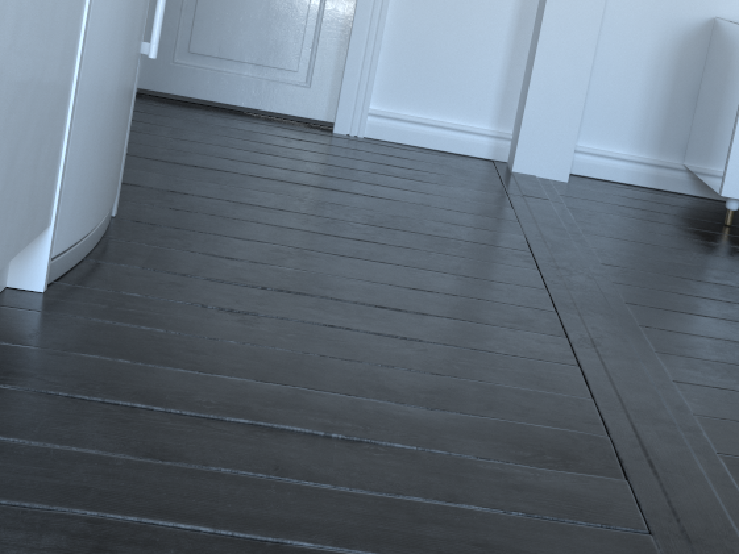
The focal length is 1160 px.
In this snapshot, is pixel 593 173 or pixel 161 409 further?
pixel 593 173

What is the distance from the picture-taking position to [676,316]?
302 cm

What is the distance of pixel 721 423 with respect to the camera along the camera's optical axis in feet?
7.81

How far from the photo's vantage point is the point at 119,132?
8.96 feet

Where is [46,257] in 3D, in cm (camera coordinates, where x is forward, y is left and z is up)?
(243, 64, 5)

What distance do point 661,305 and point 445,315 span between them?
2.30ft

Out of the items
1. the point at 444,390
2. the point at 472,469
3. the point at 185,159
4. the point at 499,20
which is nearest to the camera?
the point at 472,469

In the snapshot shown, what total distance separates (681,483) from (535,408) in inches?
13.1

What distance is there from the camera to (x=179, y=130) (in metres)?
4.13

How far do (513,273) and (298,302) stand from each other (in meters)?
0.74

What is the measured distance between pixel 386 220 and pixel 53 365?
1484 millimetres

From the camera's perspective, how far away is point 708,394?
2522 millimetres

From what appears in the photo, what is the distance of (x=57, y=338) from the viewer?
2.24 metres

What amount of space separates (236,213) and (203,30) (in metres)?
1.57

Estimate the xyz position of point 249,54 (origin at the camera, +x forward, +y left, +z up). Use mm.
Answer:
(4584, 479, 876)

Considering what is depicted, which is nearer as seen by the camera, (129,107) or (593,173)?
(129,107)

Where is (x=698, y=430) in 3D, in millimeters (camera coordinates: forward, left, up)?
(2316, -647, -302)

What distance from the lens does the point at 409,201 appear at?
3.71 m

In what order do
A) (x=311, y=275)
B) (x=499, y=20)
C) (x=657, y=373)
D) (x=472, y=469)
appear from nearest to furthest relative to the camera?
(x=472, y=469) → (x=657, y=373) → (x=311, y=275) → (x=499, y=20)

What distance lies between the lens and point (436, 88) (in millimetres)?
4558

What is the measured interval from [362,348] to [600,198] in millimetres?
2082

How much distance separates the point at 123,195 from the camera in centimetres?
323

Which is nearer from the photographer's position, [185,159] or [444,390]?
[444,390]
